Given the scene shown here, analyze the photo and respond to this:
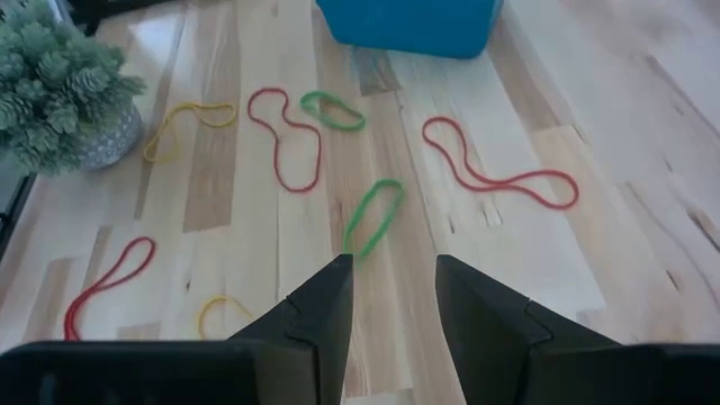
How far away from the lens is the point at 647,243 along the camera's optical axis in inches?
9.73

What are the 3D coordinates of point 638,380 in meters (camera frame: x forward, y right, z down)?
(0.039, 0.029, 0.019)

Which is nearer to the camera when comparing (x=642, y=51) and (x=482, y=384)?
(x=482, y=384)

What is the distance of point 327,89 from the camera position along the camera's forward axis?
38.0 cm

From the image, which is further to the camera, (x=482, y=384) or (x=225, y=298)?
(x=225, y=298)

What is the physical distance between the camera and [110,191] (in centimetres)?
36.2

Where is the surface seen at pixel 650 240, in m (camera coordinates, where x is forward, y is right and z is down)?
(0.247, 0.197, 0.024)

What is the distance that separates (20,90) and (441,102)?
34.0cm

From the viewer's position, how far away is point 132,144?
0.377 meters

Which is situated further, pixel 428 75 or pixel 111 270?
pixel 428 75

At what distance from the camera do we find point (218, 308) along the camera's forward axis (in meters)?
0.279

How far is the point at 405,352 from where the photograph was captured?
240 millimetres

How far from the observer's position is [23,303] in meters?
0.313

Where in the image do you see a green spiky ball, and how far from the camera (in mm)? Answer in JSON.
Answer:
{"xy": [56, 96], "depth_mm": 288}

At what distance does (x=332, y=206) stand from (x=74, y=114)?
221mm

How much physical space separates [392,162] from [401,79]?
103mm

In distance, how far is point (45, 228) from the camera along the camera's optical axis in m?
0.352

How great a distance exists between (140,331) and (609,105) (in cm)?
42.5
